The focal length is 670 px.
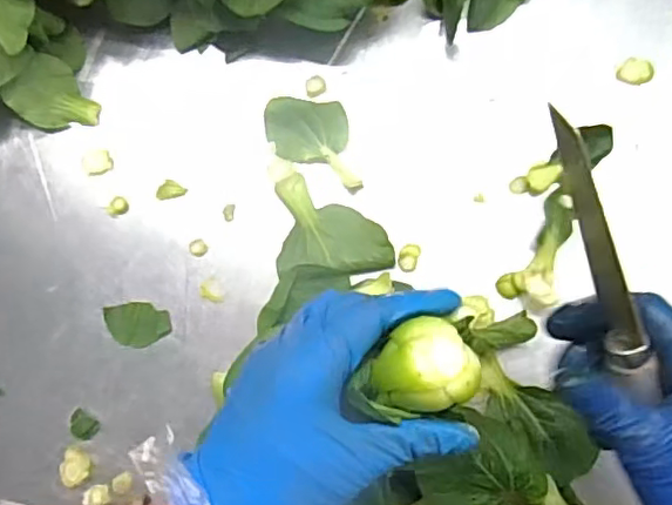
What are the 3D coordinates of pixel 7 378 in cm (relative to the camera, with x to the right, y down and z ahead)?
(-22.9, 8.8, 46.3)

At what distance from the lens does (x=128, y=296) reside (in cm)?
46.1

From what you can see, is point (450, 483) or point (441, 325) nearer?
point (441, 325)

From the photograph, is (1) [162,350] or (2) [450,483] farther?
(1) [162,350]

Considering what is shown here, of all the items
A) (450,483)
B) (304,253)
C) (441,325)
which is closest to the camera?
(441,325)

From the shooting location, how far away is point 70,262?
0.468 meters

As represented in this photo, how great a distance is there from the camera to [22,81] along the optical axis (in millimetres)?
460

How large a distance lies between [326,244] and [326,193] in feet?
0.129

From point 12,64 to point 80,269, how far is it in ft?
0.482

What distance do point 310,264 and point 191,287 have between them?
3.36 inches

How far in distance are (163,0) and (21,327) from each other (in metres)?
0.247

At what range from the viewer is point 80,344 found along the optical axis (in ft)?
1.508

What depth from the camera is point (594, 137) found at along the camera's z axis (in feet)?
1.418

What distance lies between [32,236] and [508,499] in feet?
1.179

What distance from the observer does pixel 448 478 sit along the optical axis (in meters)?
0.389

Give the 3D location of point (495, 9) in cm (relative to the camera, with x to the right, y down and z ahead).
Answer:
(10.5, -15.9, 44.5)

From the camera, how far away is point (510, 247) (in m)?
0.436

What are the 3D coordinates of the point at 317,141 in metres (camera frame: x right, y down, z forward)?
(-0.013, -0.075, 0.454)

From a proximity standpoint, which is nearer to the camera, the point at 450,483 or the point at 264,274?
the point at 450,483

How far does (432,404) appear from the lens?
0.853ft

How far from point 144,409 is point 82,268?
0.353ft

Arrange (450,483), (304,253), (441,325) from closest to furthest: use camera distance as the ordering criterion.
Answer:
(441,325) < (450,483) < (304,253)

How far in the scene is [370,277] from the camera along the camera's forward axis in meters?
0.441
